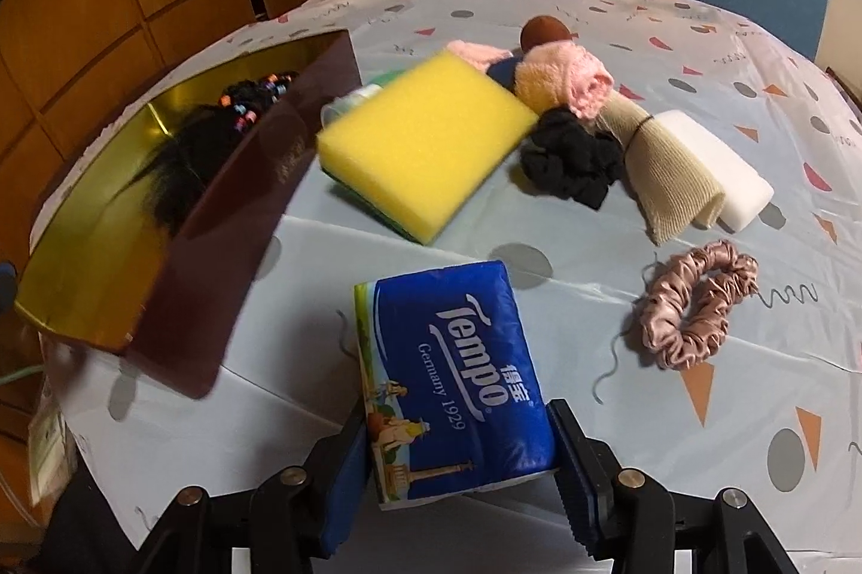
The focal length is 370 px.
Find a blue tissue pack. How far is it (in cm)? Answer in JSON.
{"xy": [451, 391], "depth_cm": 10.1}
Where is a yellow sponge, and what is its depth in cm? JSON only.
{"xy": [419, 146], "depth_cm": 15.2}
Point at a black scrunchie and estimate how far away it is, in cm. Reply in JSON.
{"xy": [568, 162], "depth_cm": 16.7}
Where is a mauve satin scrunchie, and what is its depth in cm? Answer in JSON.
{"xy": [681, 345], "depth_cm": 12.5}
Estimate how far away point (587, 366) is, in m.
0.142
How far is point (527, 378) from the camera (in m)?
0.103
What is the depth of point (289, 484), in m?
0.071
